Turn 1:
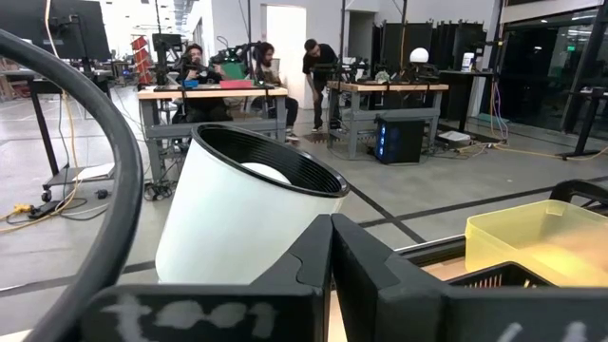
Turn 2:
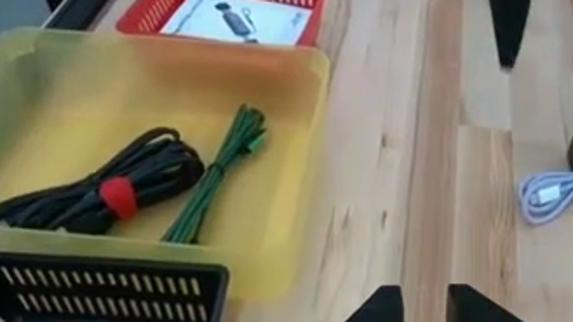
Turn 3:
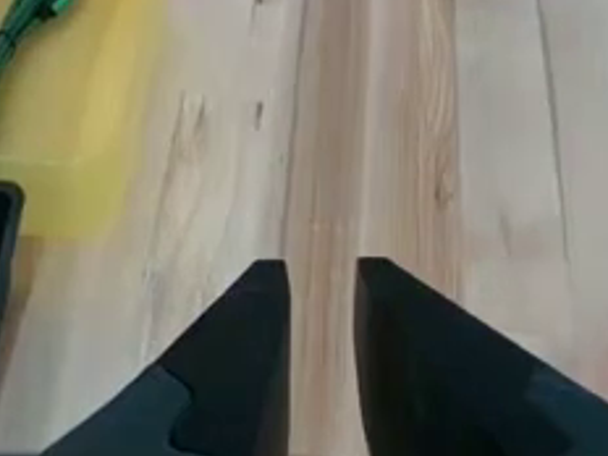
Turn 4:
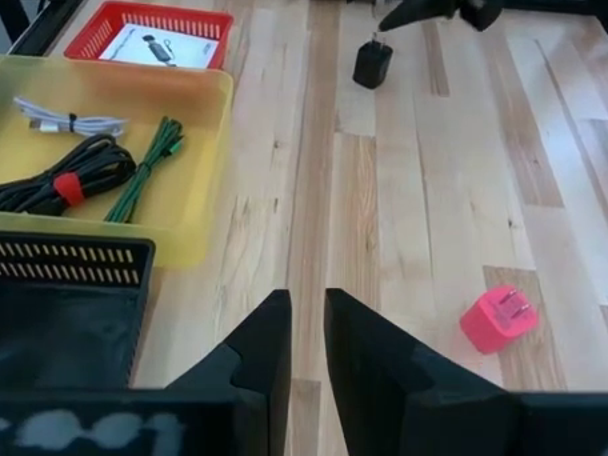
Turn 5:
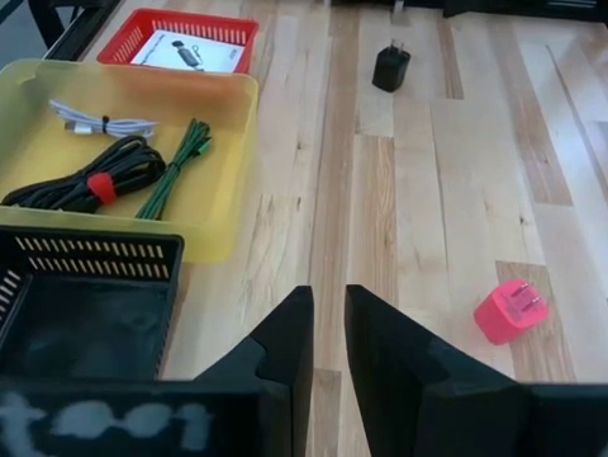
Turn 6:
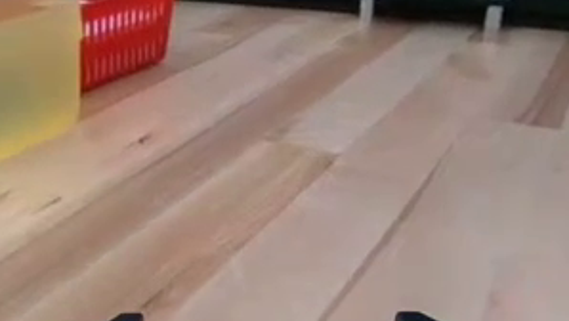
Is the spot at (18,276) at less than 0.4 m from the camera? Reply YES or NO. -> YES
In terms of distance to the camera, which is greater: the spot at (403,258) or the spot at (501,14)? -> the spot at (501,14)
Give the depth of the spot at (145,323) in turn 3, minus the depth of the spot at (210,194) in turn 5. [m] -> -0.06 m
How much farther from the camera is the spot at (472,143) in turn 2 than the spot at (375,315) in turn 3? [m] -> 0.35 m
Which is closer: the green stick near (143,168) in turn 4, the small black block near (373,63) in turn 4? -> the green stick
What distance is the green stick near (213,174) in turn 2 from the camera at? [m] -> ~0.42 m
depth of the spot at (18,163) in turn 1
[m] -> ~3.29 m
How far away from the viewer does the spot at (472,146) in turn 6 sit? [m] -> ~0.33 m
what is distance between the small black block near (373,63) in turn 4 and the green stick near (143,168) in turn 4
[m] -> ~0.27 m
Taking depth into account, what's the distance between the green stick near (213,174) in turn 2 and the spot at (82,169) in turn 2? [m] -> ~0.11 m
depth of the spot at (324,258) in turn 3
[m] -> ~0.36 m
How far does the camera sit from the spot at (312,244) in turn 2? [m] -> ~0.39 m
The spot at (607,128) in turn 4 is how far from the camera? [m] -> ~0.50 m
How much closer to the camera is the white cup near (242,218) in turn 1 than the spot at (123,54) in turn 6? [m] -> 0.27 m
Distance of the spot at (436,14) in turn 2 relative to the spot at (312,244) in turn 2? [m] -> ~0.30 m
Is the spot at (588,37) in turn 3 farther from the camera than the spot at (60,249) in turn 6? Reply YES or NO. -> YES
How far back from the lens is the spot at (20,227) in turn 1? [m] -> ~2.15 m
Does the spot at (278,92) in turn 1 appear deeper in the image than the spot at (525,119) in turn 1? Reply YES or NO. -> NO
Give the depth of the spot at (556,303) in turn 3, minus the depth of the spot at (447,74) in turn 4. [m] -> -0.18 m
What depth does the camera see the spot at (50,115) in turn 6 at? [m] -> ~0.33 m
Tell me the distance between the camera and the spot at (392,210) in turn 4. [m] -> ~0.41 m
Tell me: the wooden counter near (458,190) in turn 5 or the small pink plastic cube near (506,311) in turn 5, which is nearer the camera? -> the small pink plastic cube
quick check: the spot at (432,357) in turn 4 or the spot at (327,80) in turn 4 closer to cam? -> the spot at (432,357) in turn 4
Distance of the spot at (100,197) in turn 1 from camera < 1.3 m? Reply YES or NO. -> NO
